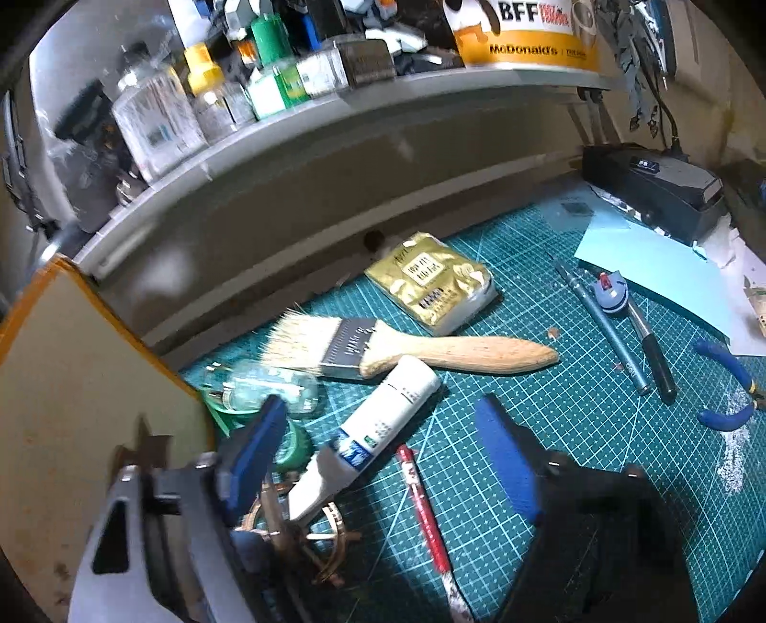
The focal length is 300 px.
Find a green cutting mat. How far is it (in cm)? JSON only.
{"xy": [575, 432], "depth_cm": 12.2}
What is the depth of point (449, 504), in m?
0.119
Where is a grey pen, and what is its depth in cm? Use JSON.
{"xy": [603, 326], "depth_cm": 14.9}
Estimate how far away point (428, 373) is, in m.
0.148
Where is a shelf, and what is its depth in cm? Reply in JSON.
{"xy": [335, 110], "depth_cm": 13.8}
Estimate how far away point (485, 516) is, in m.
0.110
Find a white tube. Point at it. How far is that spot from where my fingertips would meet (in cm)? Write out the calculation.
Where the fingertips would meet: pixel (381, 399), depth ≈ 13.1 cm
White tube: pixel (383, 422), depth ≈ 13.5 cm
Forward = object depth - fingertip depth = 13.5 - 13.1 = 0.4 cm
Right of the fingertips ≈ 0.1 cm
Down from the fingertips ≈ 1.3 cm
Distance = √(forward² + right² + down²) = √(0.4² + 0.1² + 1.3²) = 1.4 cm
